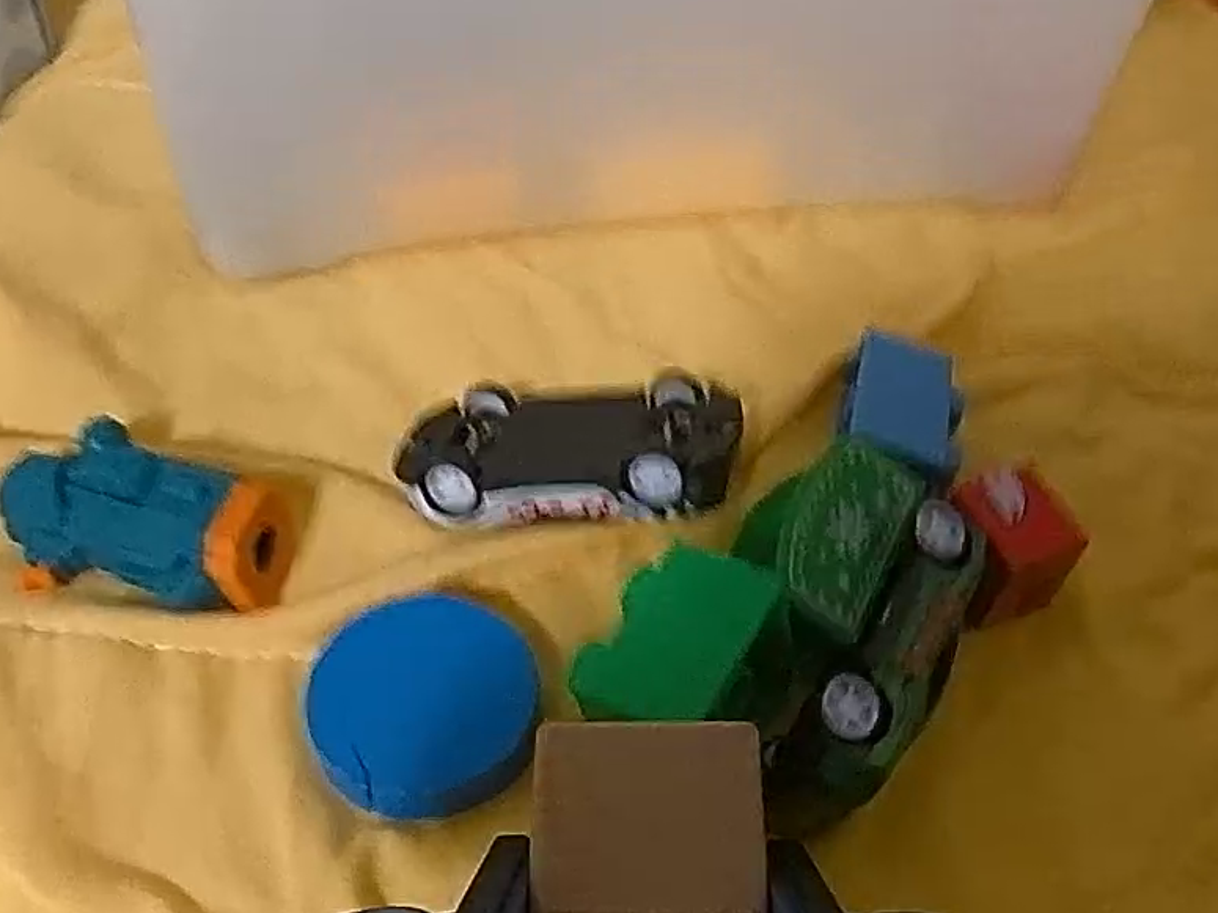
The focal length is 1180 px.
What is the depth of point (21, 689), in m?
0.190
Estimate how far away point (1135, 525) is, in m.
0.224
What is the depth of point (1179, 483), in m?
0.232
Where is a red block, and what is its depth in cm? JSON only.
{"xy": [1027, 541], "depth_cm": 20.2}
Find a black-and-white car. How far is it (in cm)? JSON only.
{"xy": [579, 462], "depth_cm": 21.2}
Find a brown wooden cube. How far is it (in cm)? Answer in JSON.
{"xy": [649, 816], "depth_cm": 13.3}
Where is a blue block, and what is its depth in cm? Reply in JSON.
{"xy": [904, 399], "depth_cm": 22.0}
